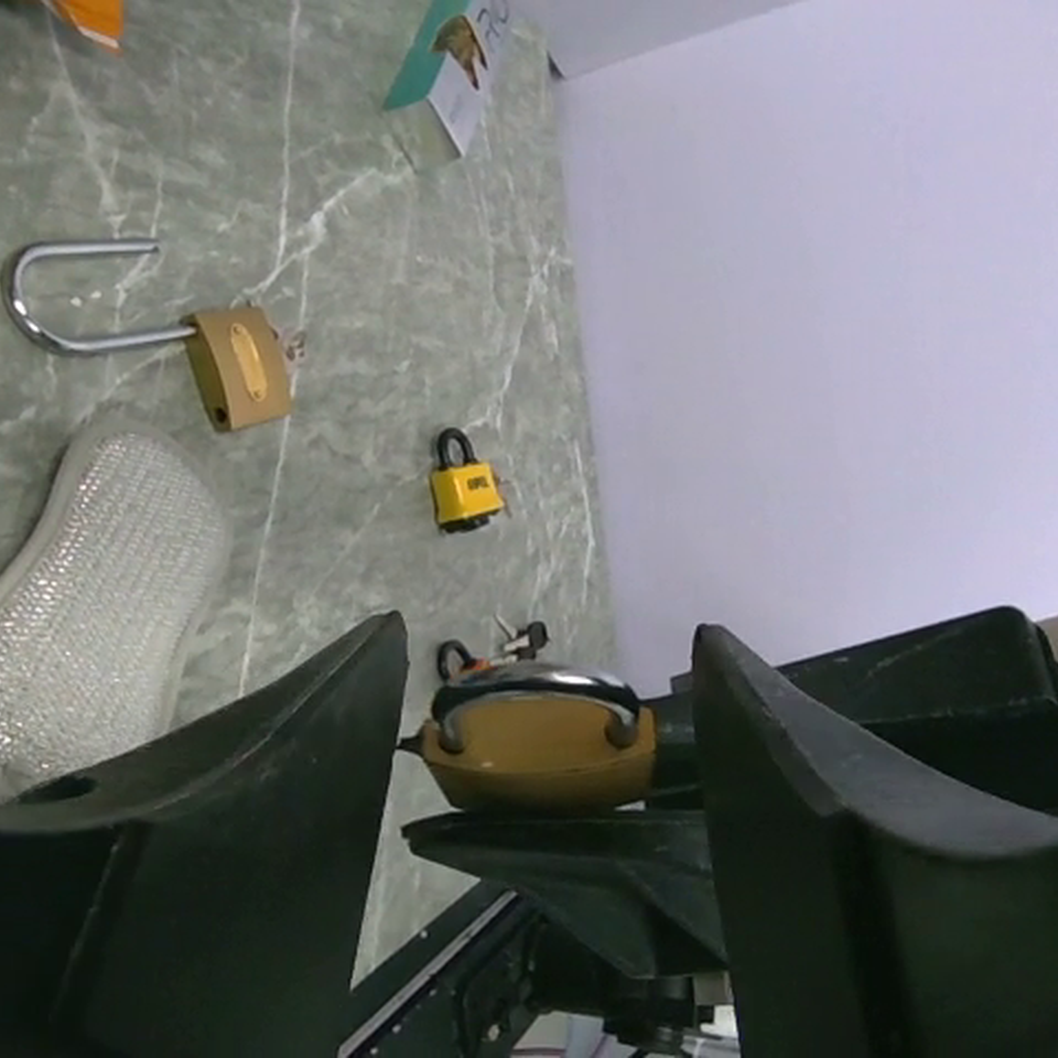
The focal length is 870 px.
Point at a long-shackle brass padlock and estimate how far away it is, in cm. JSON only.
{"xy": [236, 364], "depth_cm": 41.8}
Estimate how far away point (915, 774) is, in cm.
8.3
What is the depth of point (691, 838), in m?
0.154
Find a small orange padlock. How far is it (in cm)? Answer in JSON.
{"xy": [466, 488], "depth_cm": 58.0}
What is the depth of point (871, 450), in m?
0.782
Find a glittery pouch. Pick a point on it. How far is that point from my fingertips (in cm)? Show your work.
Where the fingertips would meet: at (549, 637), depth ≈ 14.9 cm
Glittery pouch: at (82, 607), depth ≈ 33.5 cm
Ahead = object depth − fingertip depth = 33.5 − 14.9 = 18.6 cm
Right of the fingertips ≈ -19.0 cm
Down from the fingertips ≈ 1.1 cm
Total distance = √(ahead² + right² + down²) = √(18.6² + (-19.0)² + 1.1²) = 26.6 cm
